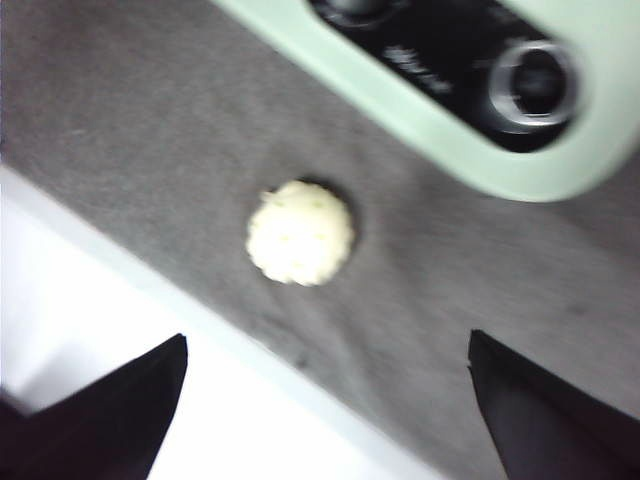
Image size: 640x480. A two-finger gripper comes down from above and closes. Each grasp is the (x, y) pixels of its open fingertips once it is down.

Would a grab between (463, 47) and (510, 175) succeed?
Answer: No

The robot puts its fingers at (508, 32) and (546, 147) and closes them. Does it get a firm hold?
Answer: Yes

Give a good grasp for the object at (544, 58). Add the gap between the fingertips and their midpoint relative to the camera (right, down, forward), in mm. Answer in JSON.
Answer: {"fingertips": [[501, 26], [557, 152]], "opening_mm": 57, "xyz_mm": [83, -61, 187]}

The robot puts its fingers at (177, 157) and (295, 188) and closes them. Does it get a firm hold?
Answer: No

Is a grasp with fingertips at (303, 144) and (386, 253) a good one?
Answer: No

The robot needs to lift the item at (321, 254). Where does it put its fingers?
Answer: [[261, 179], [342, 285]]

